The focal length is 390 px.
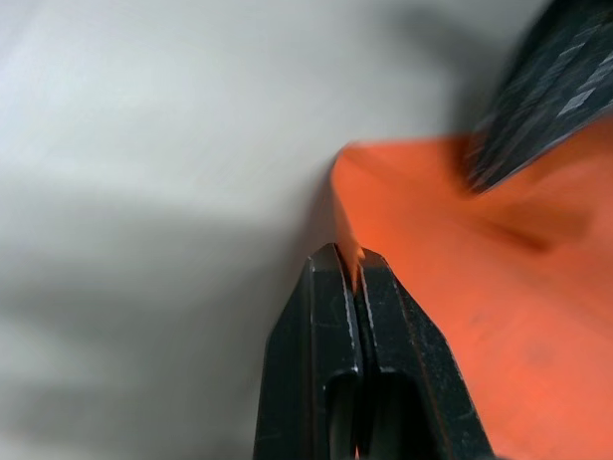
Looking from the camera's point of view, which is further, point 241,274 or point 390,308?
point 241,274

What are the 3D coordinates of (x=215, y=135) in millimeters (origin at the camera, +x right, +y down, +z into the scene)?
(-26, -27, 113)

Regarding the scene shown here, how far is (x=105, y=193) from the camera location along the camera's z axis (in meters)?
0.11

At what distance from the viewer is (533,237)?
115 millimetres

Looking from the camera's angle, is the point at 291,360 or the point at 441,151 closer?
the point at 291,360

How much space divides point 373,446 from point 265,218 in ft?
0.21

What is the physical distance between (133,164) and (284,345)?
74 millimetres

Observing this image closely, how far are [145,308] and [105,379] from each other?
0.02m

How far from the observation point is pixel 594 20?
9.6cm

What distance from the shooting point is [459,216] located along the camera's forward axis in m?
0.11

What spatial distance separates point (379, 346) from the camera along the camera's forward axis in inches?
2.44

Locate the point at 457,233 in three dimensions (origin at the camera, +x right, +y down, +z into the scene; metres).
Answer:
(0.043, 0.001, 0.112)

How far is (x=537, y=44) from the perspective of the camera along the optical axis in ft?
0.33

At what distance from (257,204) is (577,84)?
8.9 centimetres

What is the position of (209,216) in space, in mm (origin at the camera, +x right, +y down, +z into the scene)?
(-26, -4, 107)

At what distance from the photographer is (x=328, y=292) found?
69mm

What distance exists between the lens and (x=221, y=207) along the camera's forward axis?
108 mm

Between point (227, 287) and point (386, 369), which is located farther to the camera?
point (227, 287)

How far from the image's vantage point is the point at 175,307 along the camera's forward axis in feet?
0.33

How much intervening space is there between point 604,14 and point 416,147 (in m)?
0.05
